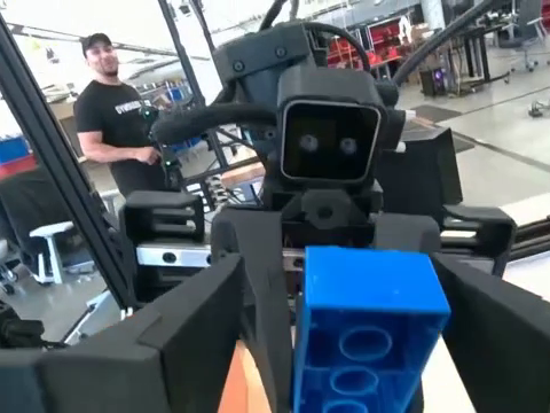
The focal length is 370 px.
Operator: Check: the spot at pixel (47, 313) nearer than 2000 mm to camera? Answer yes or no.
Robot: no
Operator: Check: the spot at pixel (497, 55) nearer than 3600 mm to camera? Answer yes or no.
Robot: no
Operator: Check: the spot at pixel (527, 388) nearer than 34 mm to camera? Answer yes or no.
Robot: no
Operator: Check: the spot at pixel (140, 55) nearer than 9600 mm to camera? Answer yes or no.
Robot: yes
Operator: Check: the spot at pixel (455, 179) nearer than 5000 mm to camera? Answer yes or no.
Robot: yes
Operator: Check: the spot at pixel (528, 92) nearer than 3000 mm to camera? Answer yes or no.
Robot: no
